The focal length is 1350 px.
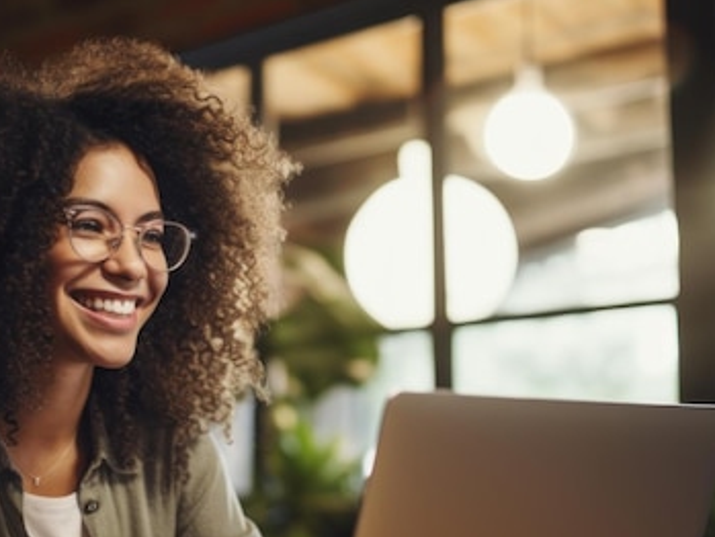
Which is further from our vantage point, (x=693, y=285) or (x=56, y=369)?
(x=693, y=285)

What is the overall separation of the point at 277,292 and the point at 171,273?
0.90 feet

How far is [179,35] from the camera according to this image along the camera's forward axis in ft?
11.8

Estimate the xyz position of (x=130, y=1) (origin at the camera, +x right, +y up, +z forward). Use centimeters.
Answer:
(-63, 74, 371)

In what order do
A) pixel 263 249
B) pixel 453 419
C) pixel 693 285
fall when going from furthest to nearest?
pixel 693 285 → pixel 263 249 → pixel 453 419

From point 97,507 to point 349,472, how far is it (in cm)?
173

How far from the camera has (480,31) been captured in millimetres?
3303

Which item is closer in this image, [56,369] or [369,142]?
[56,369]

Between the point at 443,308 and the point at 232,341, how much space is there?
1.31m

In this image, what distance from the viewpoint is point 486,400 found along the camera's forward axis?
1.04 m

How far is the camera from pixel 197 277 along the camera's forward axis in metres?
1.86

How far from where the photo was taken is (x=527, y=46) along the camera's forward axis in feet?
10.8

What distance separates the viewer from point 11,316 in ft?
5.11

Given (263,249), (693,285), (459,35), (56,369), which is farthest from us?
(459,35)

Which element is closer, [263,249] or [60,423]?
[60,423]

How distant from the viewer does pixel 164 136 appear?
5.87 feet

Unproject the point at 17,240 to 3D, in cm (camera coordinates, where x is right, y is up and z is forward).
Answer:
(-41, 3, 159)

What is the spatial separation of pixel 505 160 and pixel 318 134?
2.12 ft

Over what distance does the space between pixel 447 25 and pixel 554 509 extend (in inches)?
89.1

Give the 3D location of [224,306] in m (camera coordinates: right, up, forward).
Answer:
(-0.18, -0.05, 1.86)

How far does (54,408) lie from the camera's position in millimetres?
1577

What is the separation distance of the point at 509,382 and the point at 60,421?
1.63 m

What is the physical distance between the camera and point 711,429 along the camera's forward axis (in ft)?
4.24
